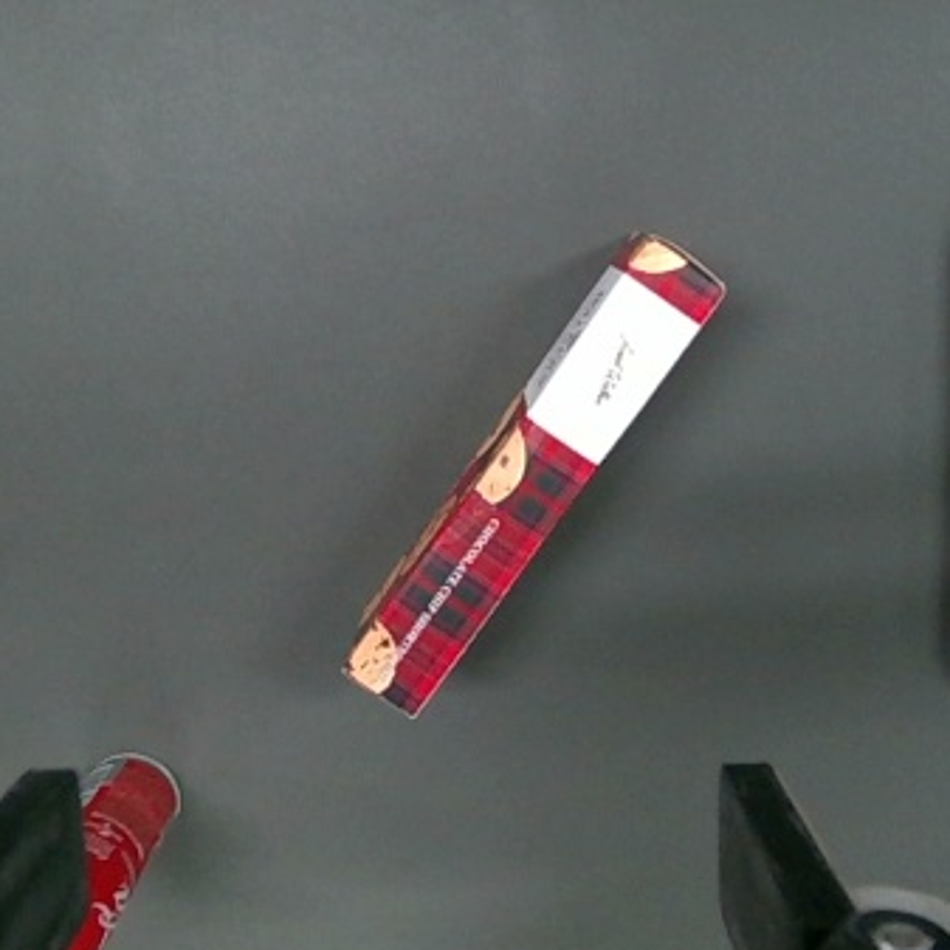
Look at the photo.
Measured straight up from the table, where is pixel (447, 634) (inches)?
It's 3.1 in up.
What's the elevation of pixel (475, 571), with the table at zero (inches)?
It's 3.2 in up.
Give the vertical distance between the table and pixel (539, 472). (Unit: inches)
Its height is 3.3 in.
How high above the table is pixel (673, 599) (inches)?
Its height is 0.0 in.
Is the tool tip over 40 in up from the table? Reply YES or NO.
NO
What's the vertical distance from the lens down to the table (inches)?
It's 21.3 in up.
